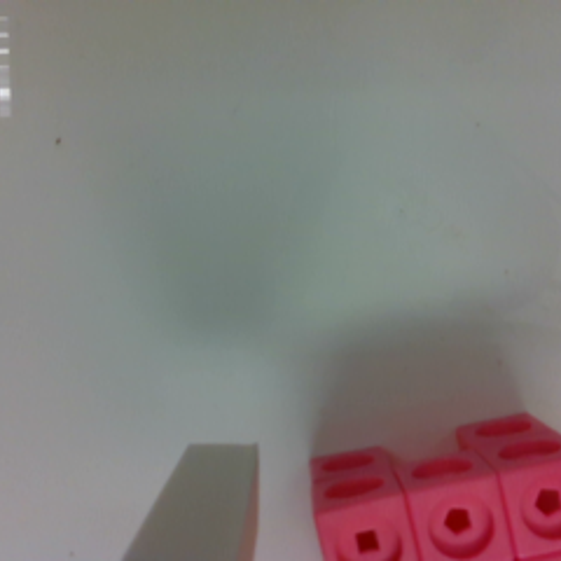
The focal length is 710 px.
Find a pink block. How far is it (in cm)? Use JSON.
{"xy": [454, 499], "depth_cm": 15.0}
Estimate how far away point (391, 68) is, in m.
0.185
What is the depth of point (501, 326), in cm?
18.6
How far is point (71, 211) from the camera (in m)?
0.185
